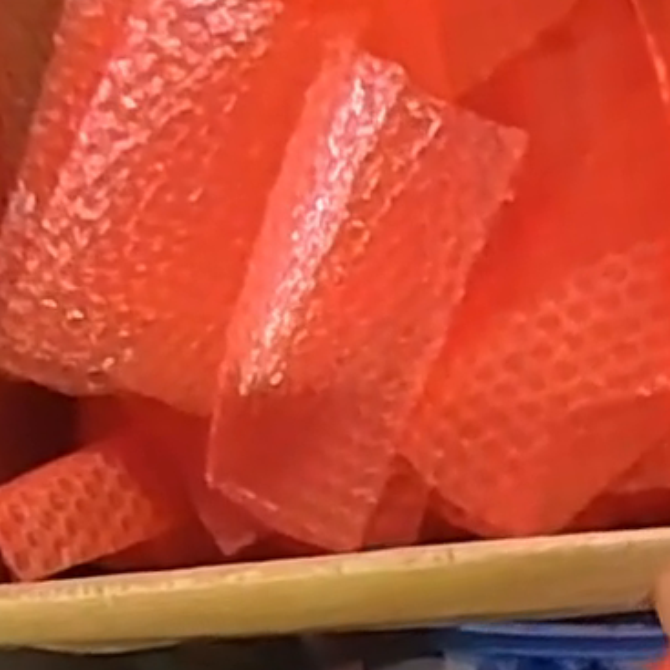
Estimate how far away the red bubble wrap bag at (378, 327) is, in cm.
41.3
